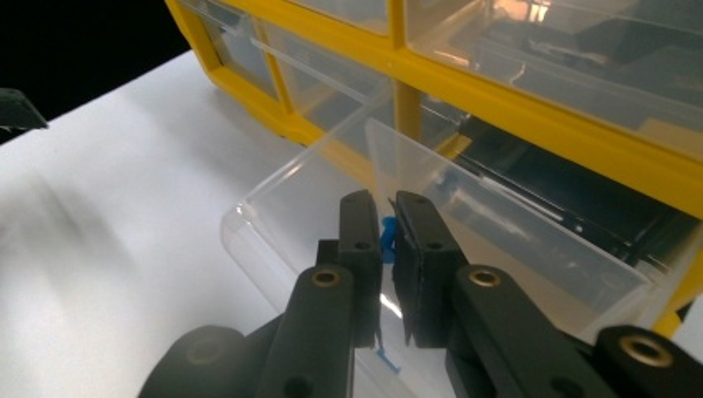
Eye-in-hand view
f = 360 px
Question: how far point column 430, row 27 from point column 227, row 299
(in cm)
Answer: 18.8

Question: Depth reading at point column 521, row 120, in cm?
Answer: 12.1

Question: Is it the case that point column 430, row 27 is closer to the camera than point column 232, row 327? Reply YES or NO.
Answer: YES

Question: need distance point column 241, row 33 to point column 141, row 25
(in cm)
Answer: 51.5

Question: Using depth, how far is point column 521, row 120 from point column 486, row 118, in cm?
Answer: 1.3

